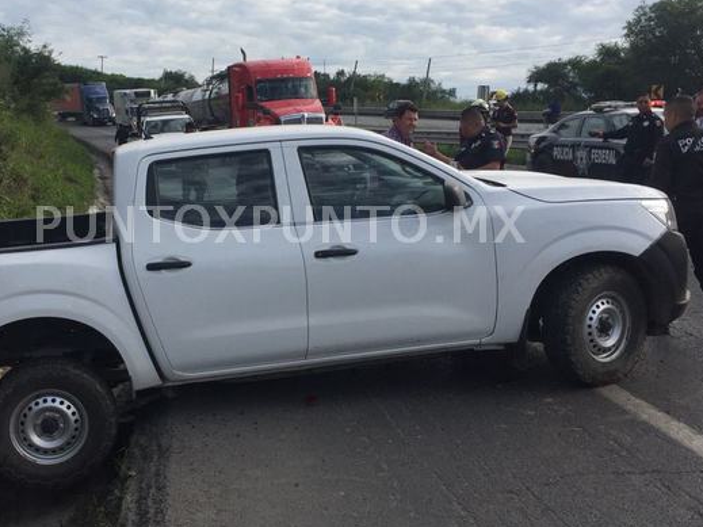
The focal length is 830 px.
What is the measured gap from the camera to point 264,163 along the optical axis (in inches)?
185

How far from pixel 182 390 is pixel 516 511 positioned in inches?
95.3

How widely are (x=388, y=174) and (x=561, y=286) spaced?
4.09 feet

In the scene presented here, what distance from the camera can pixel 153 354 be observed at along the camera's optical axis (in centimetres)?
444

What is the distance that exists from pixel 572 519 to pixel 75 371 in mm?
2520

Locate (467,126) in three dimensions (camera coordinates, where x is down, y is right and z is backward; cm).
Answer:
(-127, 107, -780)

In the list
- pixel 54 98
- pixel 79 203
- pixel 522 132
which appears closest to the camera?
pixel 79 203

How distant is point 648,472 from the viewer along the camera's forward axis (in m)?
4.16

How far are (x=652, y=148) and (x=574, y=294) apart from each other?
20.7 feet

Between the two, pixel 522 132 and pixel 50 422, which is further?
pixel 522 132

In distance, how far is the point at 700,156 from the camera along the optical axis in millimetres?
6184

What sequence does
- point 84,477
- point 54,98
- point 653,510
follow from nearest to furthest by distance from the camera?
point 653,510 → point 84,477 → point 54,98

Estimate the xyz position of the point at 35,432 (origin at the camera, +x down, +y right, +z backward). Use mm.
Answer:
(894, -1664, -4314)

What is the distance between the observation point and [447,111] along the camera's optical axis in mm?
49148

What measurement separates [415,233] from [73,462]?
2246 millimetres

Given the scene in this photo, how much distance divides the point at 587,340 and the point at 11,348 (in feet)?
10.8

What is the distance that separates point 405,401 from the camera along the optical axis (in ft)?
16.8

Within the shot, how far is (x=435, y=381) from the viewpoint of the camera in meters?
5.49

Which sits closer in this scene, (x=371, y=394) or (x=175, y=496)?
(x=175, y=496)

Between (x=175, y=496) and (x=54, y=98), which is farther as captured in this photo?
(x=54, y=98)

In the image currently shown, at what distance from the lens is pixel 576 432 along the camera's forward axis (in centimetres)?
462

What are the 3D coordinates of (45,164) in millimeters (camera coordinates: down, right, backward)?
(-1906, -5913, -15595)

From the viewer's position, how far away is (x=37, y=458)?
14.2ft
